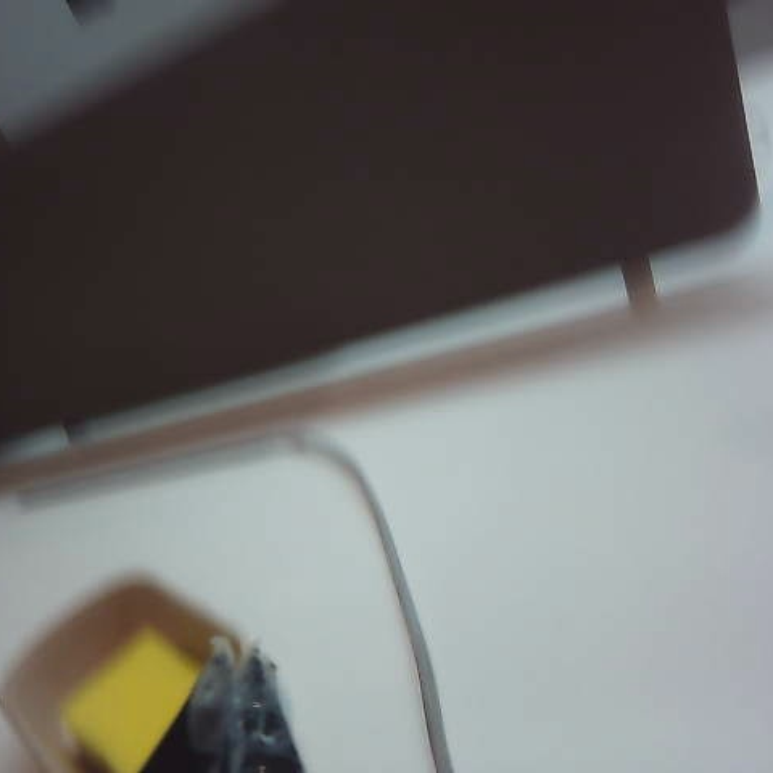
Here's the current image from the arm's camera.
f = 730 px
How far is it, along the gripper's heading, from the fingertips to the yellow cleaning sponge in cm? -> 19.2 centimeters more.
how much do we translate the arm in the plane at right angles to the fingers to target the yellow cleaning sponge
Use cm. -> It needs 9.3 centimeters left and 28.8 centimeters down.
